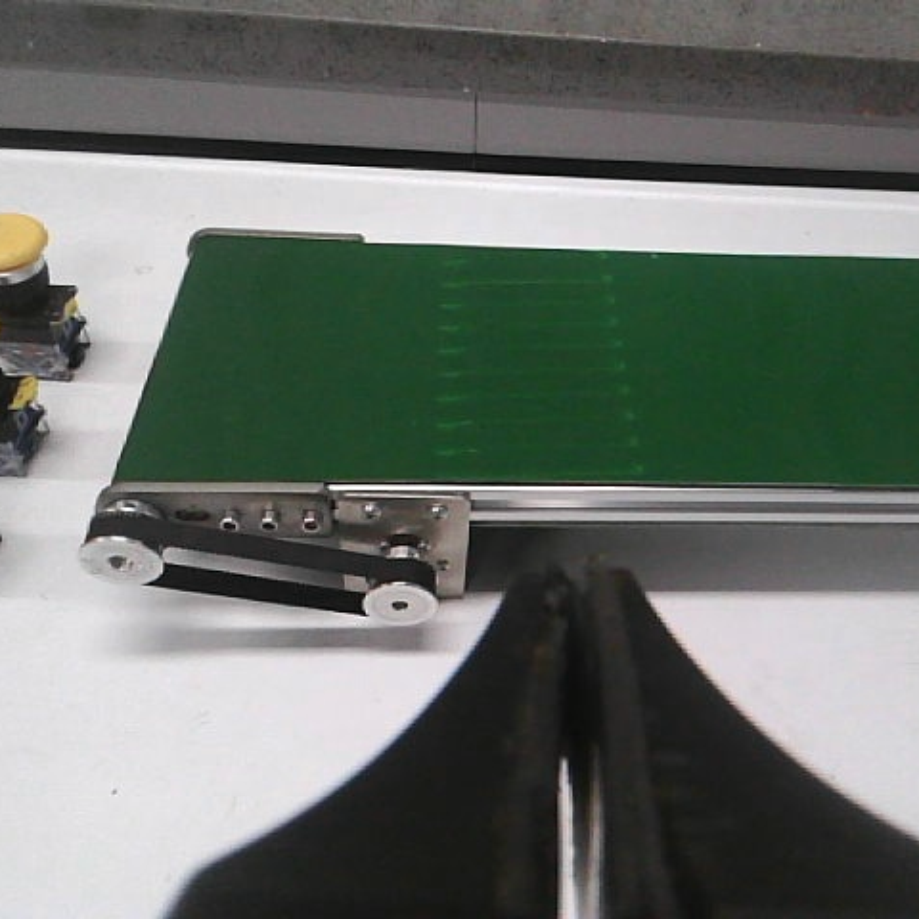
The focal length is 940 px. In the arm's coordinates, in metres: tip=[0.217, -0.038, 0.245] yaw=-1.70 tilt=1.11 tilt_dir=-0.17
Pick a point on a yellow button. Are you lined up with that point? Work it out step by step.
Yellow button: pixel (0, 240)
Where the gripper would land if it went straight down: below the picture
Gap right in the picture ≈ -0.230 m
Gap up in the picture ≈ 0.286 m
Picture right, in the arm's axes = (cos(yaw), sin(yaw)) = (cos(-1.70), sin(-1.70)) = (-0.129, -0.992)
Picture up, in the arm's axes = (-sin(yaw), cos(yaw)) = (0.992, -0.129)
Move = gap right × picture right + gap up × picture up = -0.230 × (-0.129, -0.992) + 0.286 × (0.992, -0.129) = (0.313, 0.191) m
Goal = tip + move = (0.217, -0.038) + (0.313, 0.191) = (0.530, 0.153) m
Distance to move = √(0.313² + 0.191²) = 0.367 m
Lined up (within 0.02 m)? 0.367 ≥ 0.02, so no
